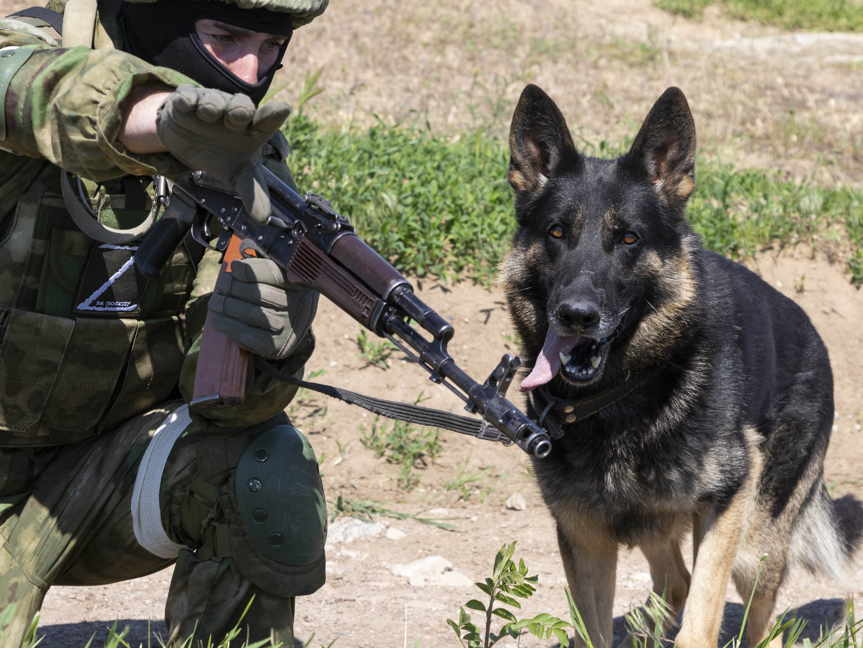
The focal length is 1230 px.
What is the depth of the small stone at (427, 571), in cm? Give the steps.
Edges: (392, 569), (473, 585)
Physical size ≈ 33.7 cm
Size in the image = √((473 - 392)² + (585 - 569)²) = 83 px
Depth = focal length × physical size / size in the image = 1230 × 33.7 / 83 = 499.4 cm
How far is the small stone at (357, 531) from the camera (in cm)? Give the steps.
Edges: (327, 529), (387, 529)
Physical size ≈ 26.7 cm
Size in the image = 387 - 327 = 60 px
Depth = focal length × physical size / size in the image = 1230 × 26.7 / 60 = 547.4 cm
